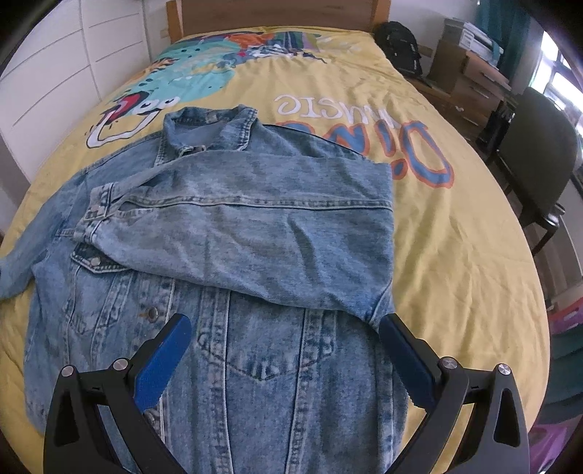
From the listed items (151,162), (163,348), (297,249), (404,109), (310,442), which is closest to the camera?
(163,348)

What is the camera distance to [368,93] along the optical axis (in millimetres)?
487

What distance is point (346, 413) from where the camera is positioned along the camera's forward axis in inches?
5.91

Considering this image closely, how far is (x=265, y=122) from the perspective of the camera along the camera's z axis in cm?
35.0

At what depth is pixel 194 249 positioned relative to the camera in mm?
216

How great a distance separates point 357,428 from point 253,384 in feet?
0.335

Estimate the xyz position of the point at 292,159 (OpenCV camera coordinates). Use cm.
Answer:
(0.6, -12.0, 28.4)

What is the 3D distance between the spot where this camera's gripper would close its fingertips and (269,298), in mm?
64

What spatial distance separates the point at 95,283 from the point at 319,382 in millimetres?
266

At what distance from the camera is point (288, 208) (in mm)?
245

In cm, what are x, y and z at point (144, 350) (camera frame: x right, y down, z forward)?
(-5.7, 4.1, 7.0)

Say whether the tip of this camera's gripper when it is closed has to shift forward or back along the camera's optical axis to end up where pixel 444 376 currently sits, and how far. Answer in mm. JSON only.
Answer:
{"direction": "back", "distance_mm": 75}

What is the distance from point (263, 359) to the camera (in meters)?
0.171

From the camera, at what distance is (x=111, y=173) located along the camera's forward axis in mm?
279

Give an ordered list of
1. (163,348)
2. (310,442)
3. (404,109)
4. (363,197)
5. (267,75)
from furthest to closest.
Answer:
(267,75)
(404,109)
(363,197)
(310,442)
(163,348)

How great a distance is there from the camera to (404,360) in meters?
0.077

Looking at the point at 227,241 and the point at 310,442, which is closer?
the point at 310,442

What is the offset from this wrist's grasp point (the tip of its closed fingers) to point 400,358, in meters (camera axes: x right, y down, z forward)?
(0.048, 0.011, -0.049)

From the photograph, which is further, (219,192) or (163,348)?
(219,192)

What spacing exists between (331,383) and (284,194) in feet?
0.666

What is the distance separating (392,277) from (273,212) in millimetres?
146

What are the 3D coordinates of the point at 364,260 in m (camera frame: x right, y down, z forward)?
(0.077, 0.011, 0.214)

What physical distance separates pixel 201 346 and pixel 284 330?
74 millimetres

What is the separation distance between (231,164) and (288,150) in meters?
0.083

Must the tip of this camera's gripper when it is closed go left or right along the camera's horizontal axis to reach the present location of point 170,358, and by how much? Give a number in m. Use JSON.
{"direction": "left", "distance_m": 0.052}

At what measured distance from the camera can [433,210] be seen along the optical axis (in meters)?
0.260

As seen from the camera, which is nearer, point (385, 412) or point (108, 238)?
point (385, 412)
